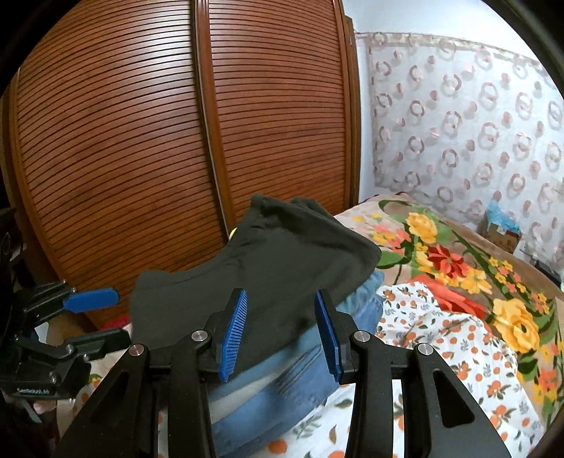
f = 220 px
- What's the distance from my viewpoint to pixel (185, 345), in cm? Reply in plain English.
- Pixel (185, 345) has a depth from the camera of 7 cm.
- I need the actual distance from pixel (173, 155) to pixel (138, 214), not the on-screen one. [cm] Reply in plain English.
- The actual distance between pixel (173, 155) and pixel (138, 214) is close to 21 cm.
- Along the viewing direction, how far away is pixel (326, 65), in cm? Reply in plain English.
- Pixel (326, 65) sits 75 cm from the camera.
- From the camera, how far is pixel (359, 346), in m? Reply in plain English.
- The distance from the camera to pixel (359, 346) is 0.07 m.
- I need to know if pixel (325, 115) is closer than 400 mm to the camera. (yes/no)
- No.
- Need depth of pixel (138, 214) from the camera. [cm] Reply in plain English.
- The range from the camera to pixel (138, 214) is 56 cm.
